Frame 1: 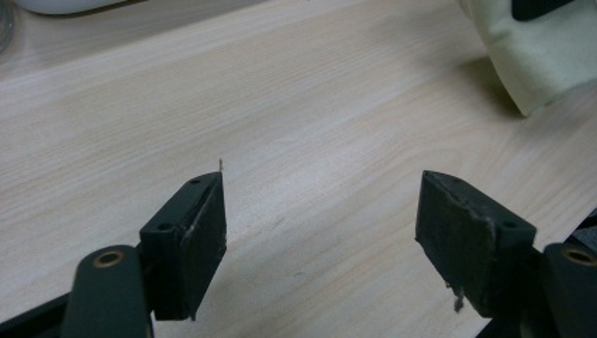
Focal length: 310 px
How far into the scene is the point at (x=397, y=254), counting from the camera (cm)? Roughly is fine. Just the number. 13
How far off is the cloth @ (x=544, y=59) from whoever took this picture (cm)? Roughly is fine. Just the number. 16
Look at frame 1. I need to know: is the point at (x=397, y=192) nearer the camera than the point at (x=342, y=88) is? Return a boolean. true
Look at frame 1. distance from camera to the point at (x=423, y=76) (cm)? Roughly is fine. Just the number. 19
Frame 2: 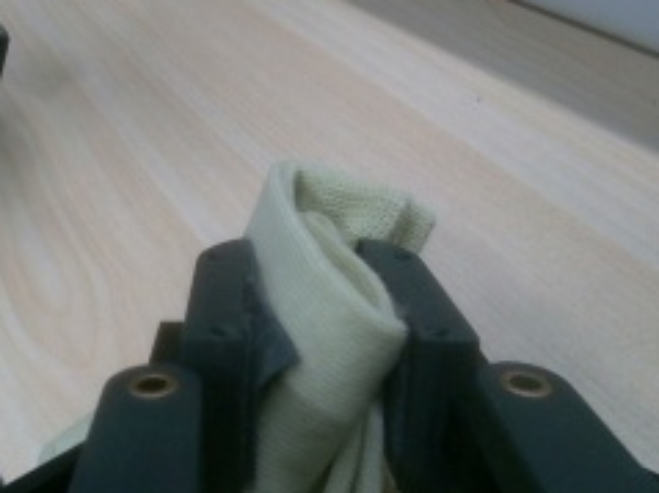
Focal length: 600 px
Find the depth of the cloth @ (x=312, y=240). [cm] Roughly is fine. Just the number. 9
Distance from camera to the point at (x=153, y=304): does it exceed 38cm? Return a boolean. false
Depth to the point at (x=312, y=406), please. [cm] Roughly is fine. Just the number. 8
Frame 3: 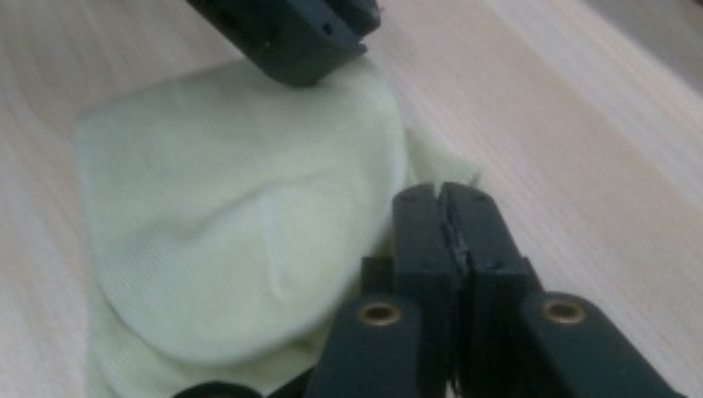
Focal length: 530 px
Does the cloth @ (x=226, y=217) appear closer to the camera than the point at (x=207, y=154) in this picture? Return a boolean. true
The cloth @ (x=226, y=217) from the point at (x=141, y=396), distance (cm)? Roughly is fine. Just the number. 4
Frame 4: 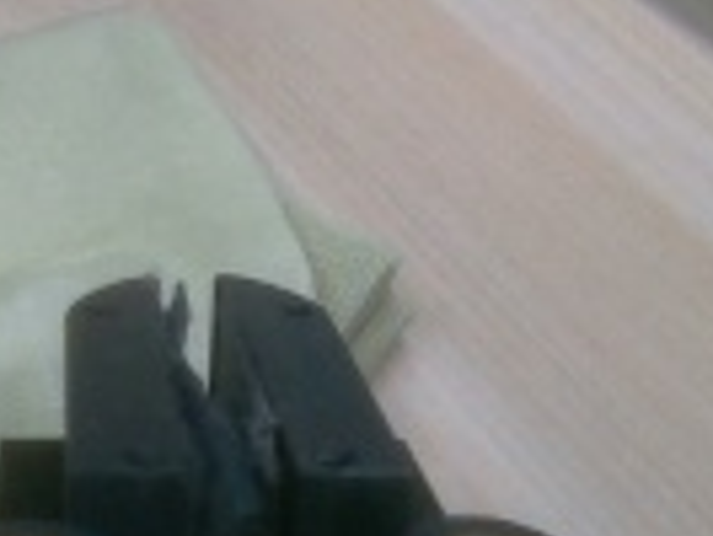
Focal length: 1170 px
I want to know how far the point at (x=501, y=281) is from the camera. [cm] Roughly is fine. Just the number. 18
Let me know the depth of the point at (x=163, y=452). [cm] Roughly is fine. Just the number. 7
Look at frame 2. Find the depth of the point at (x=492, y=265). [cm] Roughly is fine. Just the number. 16
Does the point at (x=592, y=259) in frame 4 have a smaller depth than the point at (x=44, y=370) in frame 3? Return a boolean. false
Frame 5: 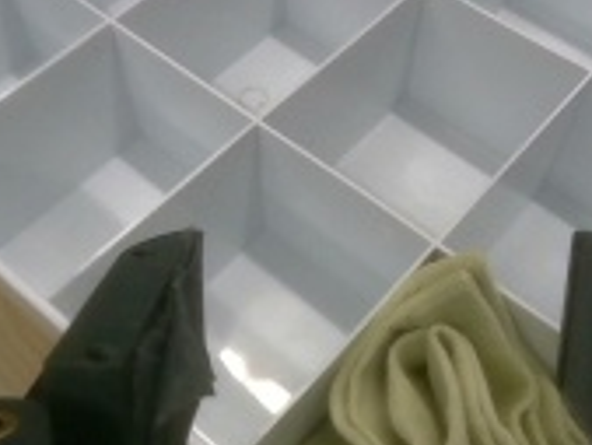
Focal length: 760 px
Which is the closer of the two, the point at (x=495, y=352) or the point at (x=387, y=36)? point at (x=495, y=352)
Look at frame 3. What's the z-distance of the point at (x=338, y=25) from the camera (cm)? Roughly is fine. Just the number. 13
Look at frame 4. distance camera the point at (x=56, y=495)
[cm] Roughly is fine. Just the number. 7
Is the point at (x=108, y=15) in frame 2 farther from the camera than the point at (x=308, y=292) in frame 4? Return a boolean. true
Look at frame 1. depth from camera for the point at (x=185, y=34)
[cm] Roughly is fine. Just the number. 18
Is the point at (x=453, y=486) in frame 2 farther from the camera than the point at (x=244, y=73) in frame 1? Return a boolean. false
